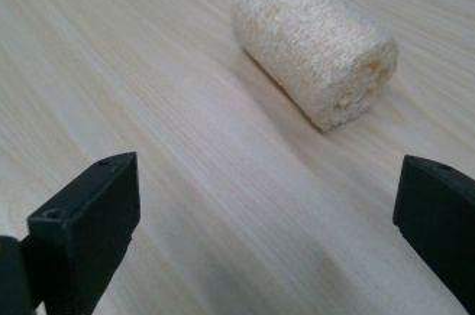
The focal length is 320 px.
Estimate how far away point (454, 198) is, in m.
0.071
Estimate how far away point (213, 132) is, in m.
0.161
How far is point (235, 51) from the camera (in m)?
0.193
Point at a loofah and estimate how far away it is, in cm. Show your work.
Pixel: (313, 42)
Opposite edges: (269, 75), (349, 2)
Span in pixels = sqrt((349 - 269)^2 + (75 - 2)^2) = 108 px
True span ≈ 4.9 cm
Depth = focal length * true span / span in pixels = 320 * 4.9 / 108 = 14.5 cm
